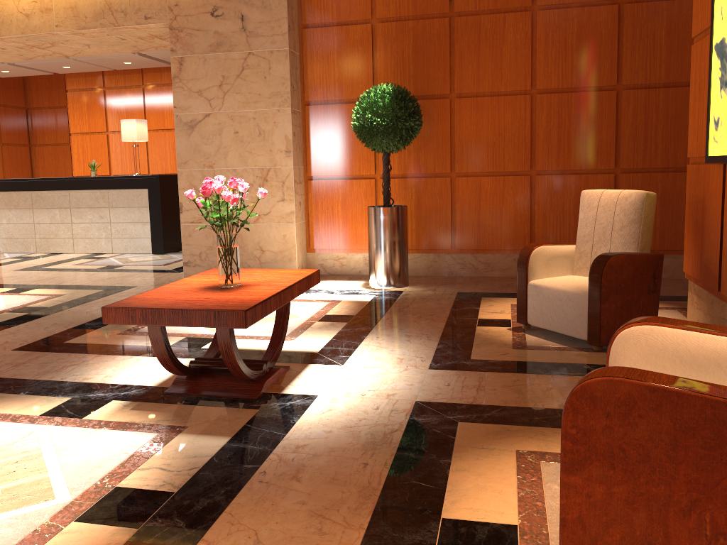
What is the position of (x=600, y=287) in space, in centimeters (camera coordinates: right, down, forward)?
(142, 24, 376)

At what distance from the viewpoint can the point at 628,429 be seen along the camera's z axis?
161cm

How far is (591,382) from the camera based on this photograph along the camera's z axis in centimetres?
164

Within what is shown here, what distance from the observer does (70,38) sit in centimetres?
727

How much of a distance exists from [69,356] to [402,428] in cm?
241

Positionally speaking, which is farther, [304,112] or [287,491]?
[304,112]

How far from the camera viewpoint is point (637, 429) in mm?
1599

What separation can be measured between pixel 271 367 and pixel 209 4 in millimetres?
4529

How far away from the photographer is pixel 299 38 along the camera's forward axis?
6.71 meters

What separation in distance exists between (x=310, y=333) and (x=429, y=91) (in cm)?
318

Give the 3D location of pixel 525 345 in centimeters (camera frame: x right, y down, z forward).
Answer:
(104, 63, 403)

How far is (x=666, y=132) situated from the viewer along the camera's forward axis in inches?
237

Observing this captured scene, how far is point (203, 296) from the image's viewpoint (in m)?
3.14

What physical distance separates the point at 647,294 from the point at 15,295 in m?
5.68

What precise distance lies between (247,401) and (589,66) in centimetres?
477

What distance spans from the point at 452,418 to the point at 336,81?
461 cm

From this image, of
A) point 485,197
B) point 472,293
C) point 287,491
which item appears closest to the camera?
point 287,491

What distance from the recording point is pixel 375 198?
6.73 metres

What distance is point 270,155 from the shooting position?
6.59 metres

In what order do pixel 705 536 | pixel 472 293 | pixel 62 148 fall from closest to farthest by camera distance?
pixel 705 536
pixel 472 293
pixel 62 148

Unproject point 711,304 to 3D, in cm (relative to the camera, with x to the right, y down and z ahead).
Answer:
(219, 36, 397)

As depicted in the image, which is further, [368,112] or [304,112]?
[304,112]

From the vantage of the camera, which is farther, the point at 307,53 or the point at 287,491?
the point at 307,53
